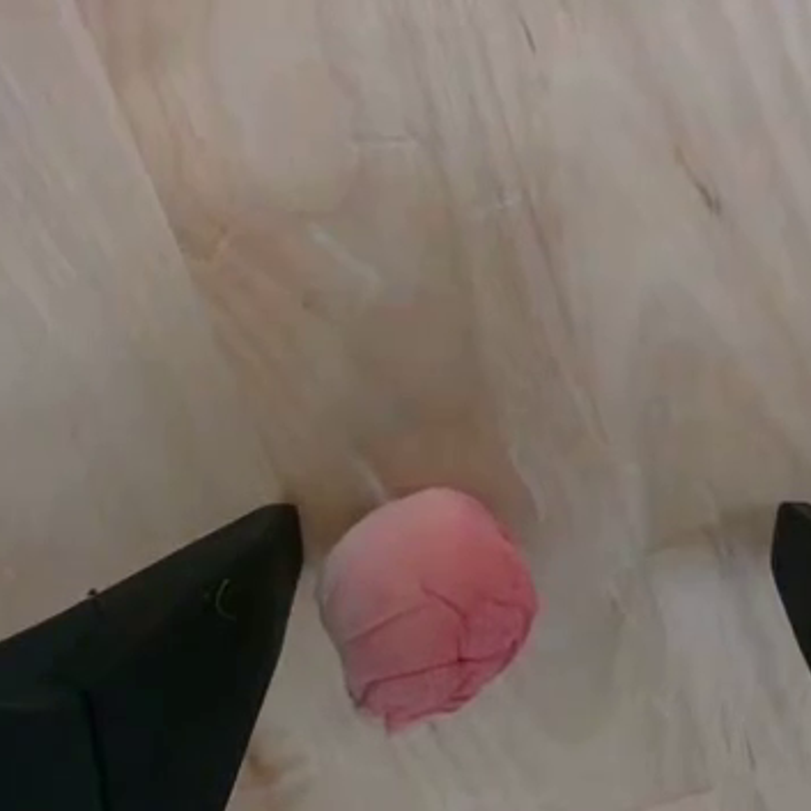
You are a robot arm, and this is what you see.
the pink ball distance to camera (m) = 0.09
